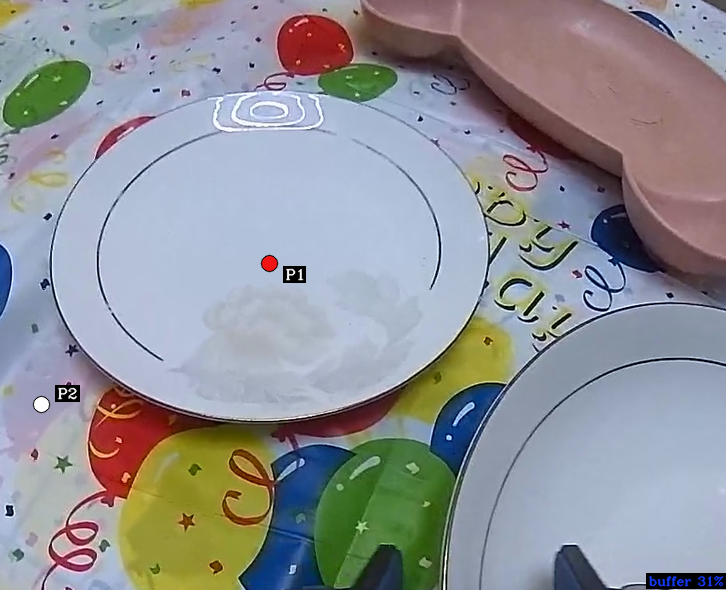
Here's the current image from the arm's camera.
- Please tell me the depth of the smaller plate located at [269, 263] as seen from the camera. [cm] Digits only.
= 22.6
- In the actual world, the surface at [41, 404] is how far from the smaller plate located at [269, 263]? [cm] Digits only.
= 9.2
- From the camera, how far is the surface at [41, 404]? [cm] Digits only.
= 18.5
